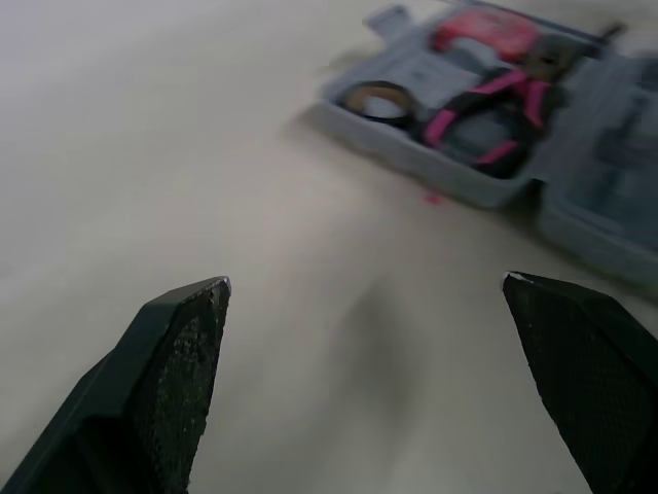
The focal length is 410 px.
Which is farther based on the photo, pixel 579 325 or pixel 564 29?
pixel 564 29

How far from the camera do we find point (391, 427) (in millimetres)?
119

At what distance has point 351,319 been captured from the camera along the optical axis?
0.142 meters

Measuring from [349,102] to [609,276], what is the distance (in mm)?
142

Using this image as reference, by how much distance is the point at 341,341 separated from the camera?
0.136 metres

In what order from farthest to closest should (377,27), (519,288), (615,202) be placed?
(377,27) > (615,202) > (519,288)

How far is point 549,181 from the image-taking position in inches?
6.54

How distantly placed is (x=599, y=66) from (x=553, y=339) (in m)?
0.244

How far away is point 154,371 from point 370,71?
0.690 ft

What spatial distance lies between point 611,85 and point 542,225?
0.131 metres

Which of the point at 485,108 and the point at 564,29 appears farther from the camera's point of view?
the point at 564,29

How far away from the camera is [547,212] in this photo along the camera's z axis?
16.3 centimetres

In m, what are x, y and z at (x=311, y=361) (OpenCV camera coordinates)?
(-0.007, 0.035, 0.130)

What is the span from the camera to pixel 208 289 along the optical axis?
8.8 centimetres

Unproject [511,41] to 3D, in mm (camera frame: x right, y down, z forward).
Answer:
(115, -137, 258)

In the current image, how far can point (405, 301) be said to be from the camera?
0.148 meters

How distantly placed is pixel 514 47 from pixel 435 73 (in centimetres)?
6.2

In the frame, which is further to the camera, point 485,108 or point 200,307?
point 485,108

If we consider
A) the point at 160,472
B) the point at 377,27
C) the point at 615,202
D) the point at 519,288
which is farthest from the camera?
the point at 377,27

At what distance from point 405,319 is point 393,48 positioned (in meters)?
0.174

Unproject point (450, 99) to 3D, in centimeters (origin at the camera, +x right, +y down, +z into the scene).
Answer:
(6.3, -8.2, 21.5)

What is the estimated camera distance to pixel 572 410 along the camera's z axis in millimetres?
75

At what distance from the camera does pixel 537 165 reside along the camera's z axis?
17.4 cm
